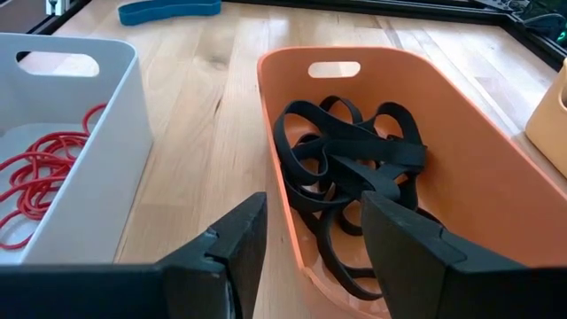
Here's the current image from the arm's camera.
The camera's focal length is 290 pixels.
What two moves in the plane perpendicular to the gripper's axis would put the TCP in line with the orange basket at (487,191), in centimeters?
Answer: 12.8 right and 3.3 down
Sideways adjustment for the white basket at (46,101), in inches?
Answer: 8.2 left
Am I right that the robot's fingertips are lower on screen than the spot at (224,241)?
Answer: no
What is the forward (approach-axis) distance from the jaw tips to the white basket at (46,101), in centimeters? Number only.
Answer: 14.5
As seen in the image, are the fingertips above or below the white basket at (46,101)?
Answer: below
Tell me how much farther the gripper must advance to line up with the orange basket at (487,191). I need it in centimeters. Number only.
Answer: 7.7
